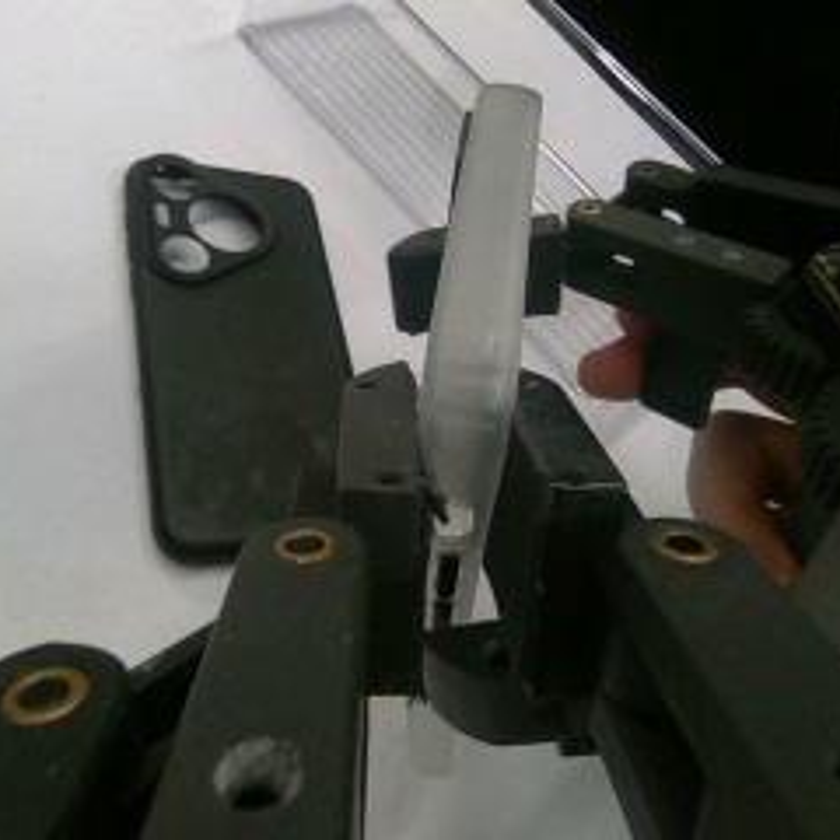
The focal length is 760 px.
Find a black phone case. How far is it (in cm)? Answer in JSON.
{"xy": [239, 341], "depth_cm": 26.8}
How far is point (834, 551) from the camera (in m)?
0.113
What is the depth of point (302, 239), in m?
0.305
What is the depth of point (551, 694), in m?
0.085
